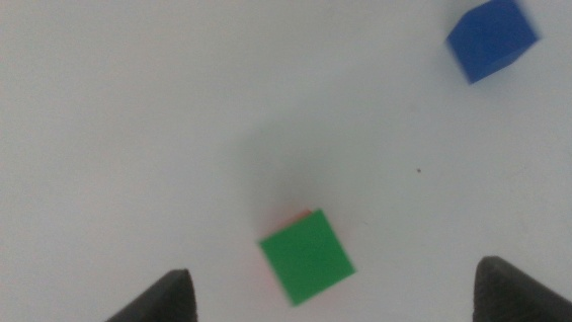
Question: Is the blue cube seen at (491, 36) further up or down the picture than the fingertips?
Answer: Up.

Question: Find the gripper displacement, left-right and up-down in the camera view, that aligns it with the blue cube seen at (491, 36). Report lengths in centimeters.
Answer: Right: 14.5 centimeters, then up: 4.0 centimeters.

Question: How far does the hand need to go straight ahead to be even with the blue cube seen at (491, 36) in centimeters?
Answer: 32.5 centimeters.

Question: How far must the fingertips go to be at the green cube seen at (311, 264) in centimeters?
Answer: 17.8 centimeters.

